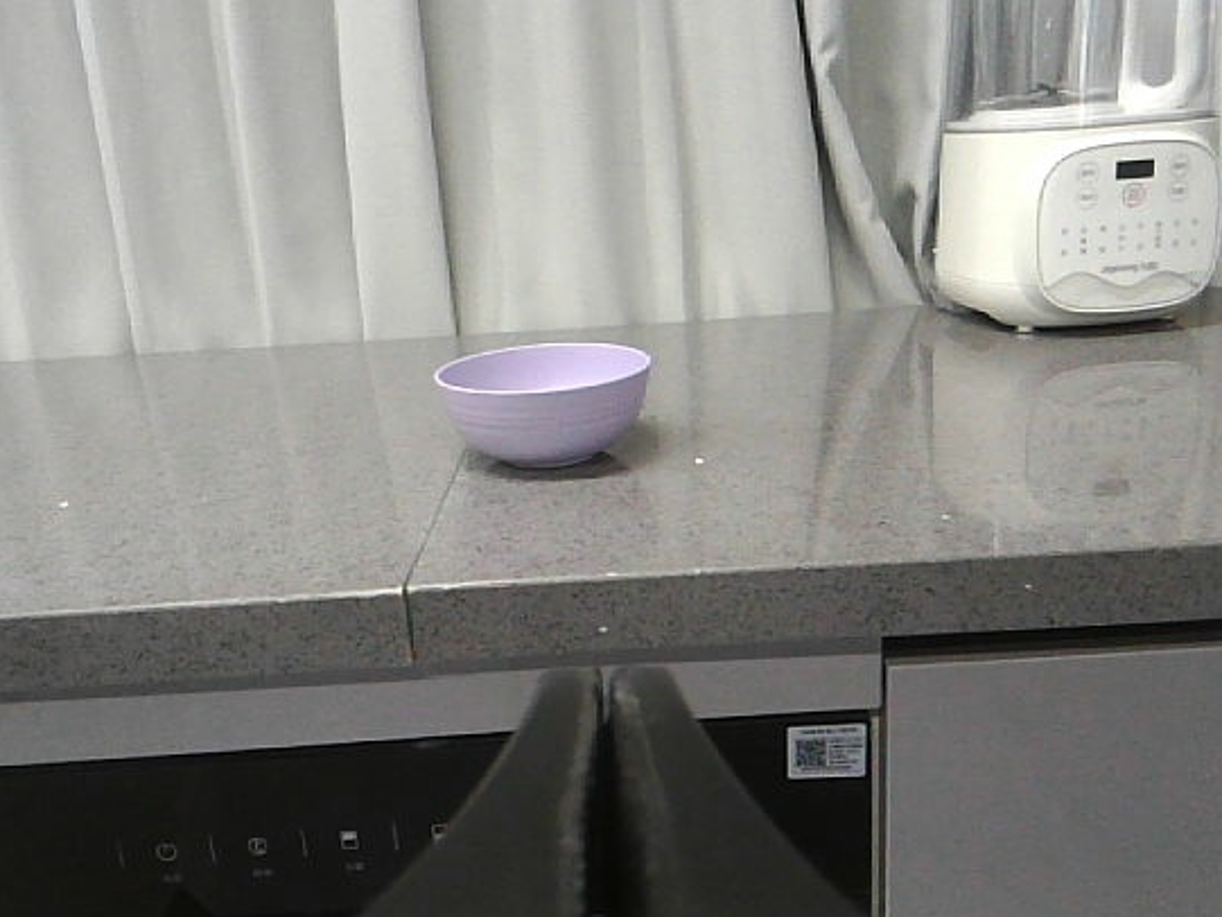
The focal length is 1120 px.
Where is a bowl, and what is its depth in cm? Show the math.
Pixel: (536, 405)
Opposite edges: (448, 405), (640, 405)
Size in pixels = 640 − 448 = 192 px
Real size ≈ 11.4 cm
Distance from the camera = focal length × real size / size in pixels = 1120 × 11.4 / 192 = 66.5 cm
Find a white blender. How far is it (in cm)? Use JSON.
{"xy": [1078, 143], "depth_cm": 88.3}
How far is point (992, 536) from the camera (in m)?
0.543
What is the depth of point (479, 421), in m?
0.658
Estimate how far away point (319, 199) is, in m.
1.113
